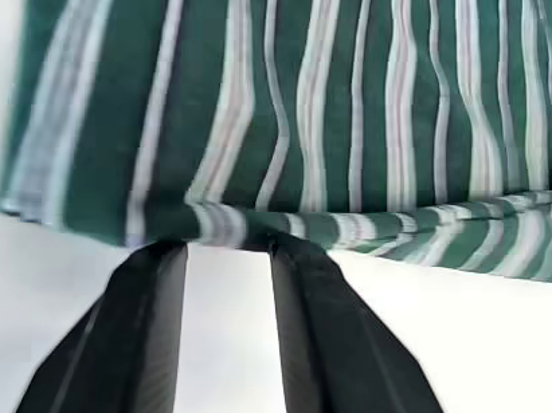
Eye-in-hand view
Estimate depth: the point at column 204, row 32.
11.6 centimeters.

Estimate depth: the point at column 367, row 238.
12.8 centimeters.

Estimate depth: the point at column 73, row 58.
9.9 centimeters.

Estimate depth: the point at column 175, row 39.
11.0 centimeters.

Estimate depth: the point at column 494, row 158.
17.8 centimeters.

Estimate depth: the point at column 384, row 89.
15.4 centimeters.

